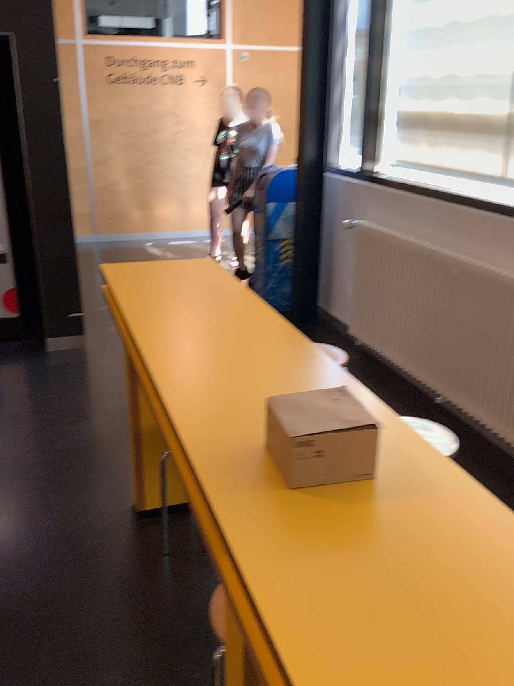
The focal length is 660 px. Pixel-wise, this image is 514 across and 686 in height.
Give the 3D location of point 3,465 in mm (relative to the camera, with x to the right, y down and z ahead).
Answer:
(-1146, 551, 2951)

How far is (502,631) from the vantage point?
2.89ft

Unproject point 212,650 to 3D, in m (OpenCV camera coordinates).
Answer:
(-0.13, 0.91, 1.94)

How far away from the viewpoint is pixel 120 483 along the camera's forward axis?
283cm

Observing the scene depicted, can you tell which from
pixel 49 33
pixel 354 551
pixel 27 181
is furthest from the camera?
pixel 27 181

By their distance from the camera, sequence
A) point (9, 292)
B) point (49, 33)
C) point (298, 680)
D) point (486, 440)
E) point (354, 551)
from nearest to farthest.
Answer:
point (298, 680)
point (354, 551)
point (486, 440)
point (49, 33)
point (9, 292)

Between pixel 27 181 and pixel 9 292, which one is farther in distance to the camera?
pixel 9 292

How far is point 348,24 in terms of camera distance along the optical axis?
4396mm

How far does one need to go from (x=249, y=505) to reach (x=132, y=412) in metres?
1.50

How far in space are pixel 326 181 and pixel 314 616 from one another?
4.03 meters

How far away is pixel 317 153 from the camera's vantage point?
4.46 meters

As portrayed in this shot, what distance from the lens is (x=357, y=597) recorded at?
93 centimetres

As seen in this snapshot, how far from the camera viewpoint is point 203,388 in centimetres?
161

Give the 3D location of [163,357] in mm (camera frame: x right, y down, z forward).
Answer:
(-258, 39, 1806)

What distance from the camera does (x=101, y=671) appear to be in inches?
74.2

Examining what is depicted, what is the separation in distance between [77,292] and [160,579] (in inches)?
99.8

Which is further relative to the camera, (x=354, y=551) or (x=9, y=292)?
(x=9, y=292)

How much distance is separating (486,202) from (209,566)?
2.08 m

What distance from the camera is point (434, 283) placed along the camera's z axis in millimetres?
3422

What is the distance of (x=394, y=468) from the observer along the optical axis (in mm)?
1268

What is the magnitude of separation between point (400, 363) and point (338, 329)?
678 mm

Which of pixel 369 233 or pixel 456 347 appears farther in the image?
pixel 369 233

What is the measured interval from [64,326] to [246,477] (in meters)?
3.38
